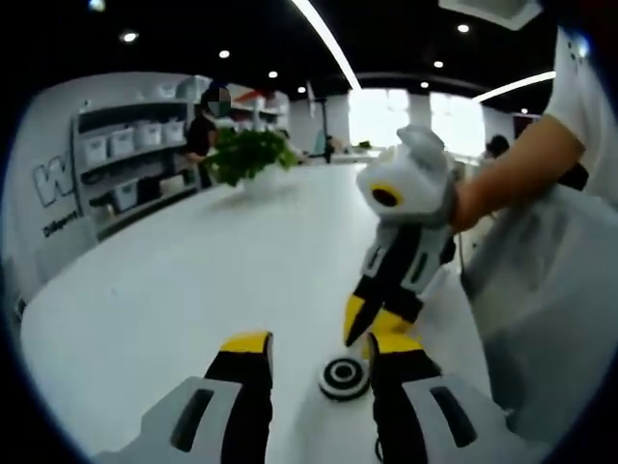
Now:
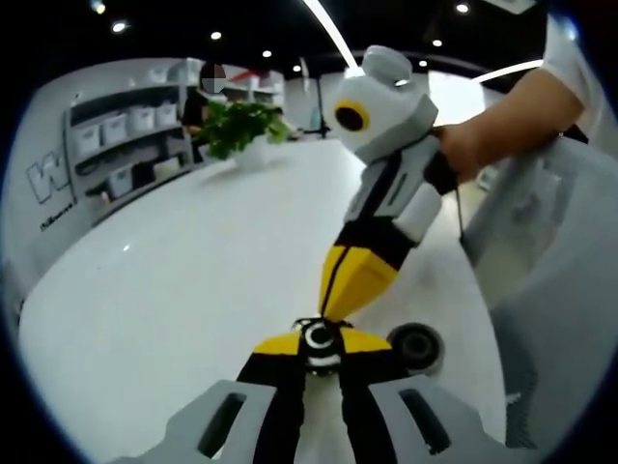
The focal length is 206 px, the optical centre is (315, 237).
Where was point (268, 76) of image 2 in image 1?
[274, 97]
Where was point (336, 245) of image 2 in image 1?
[355, 294]
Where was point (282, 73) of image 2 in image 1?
[287, 95]
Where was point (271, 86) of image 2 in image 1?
[277, 107]
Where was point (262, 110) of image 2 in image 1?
[271, 138]
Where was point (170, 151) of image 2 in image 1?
[176, 168]
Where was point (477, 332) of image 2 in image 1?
[472, 362]
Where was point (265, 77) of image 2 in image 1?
[270, 98]
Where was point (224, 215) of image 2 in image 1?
[239, 248]
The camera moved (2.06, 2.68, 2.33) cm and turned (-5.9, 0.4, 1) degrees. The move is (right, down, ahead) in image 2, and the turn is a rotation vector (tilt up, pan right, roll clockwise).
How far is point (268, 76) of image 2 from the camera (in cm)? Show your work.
In image 1: (274, 97)
Lens distortion: too large to triangulate
Depth ≈ 324.7 cm
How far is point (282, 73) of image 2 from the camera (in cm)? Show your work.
In image 1: (287, 95)
Lens distortion: too large to triangulate
Depth ≈ 365.9 cm
